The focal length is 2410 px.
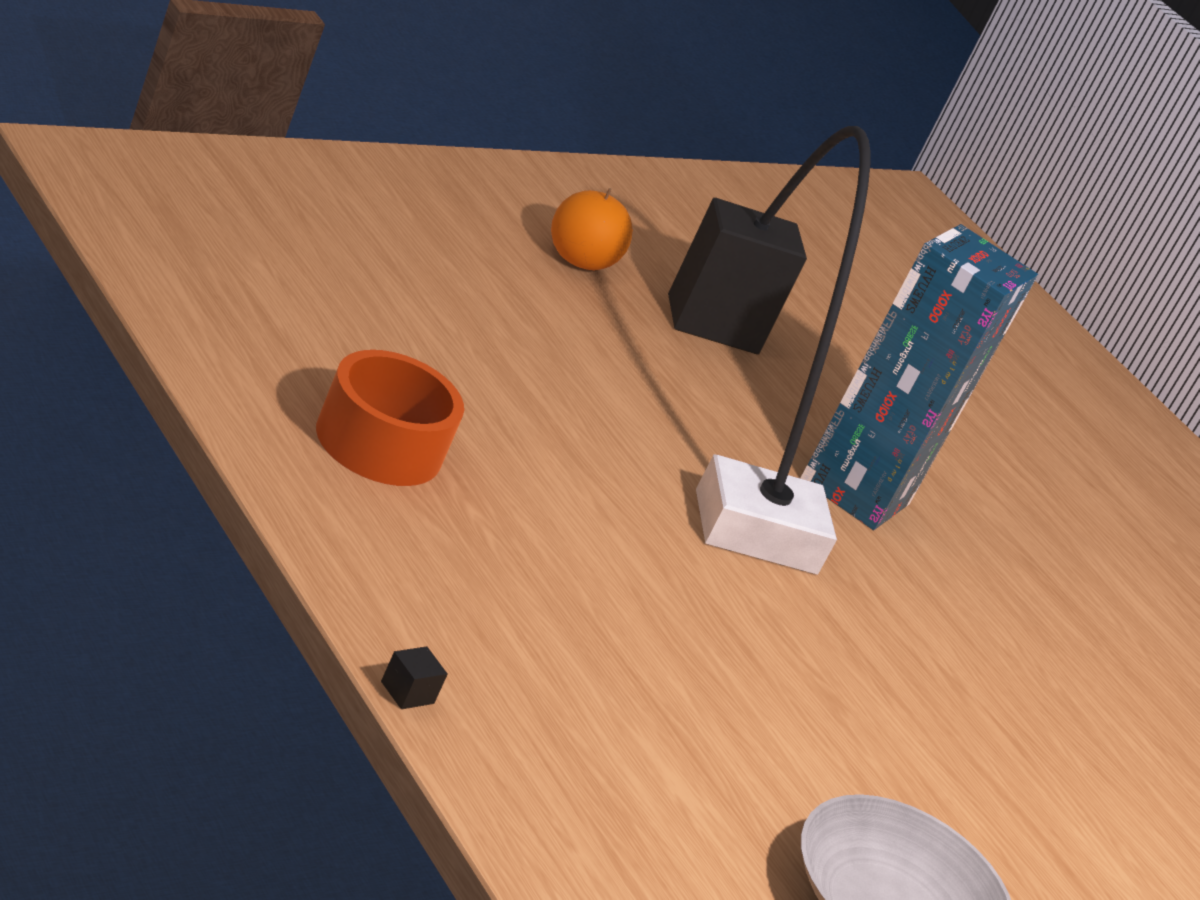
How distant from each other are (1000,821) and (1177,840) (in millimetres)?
147

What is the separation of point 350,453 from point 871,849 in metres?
0.44

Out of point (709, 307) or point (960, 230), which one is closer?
point (960, 230)

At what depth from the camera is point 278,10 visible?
3354 mm

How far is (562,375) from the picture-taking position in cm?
185.0

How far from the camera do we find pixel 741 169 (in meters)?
2.29

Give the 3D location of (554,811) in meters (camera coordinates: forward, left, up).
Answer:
(1.433, 0.027, -0.215)

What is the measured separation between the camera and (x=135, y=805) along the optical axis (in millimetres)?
2548

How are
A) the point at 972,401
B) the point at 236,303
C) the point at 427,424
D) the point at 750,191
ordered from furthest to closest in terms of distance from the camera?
1. the point at 750,191
2. the point at 972,401
3. the point at 236,303
4. the point at 427,424

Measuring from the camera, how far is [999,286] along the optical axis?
1.73m

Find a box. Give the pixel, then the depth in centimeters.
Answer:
(918, 374), 177.9 centimeters

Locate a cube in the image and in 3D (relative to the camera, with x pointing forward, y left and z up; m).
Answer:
(414,677), at (1.444, 0.111, -0.137)

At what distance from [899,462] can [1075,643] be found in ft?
0.63

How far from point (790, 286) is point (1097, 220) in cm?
45.5

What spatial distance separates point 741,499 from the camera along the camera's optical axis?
1729 millimetres

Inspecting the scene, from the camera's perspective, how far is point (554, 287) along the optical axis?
6.429 feet

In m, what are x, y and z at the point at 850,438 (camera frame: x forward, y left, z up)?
(1.825, -0.190, 0.009)

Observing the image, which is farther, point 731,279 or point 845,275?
point 731,279

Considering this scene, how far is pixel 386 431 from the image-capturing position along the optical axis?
5.309ft
